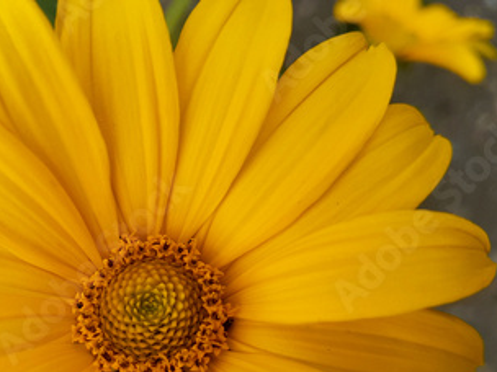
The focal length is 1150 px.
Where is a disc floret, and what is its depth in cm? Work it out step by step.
Pixel: (152, 312)
Opposite edges: (74, 328), (221, 296)
Apparent size = √((221 - 74)² + (328 - 296)²) = 150 px
Actual size ≈ 1.5 cm
Depth = focal length · actual size / apparent size = 1150 · 1.5 / 150 = 11.5 cm
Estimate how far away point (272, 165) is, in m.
0.106
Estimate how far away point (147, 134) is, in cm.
10.7
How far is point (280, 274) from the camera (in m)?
0.106
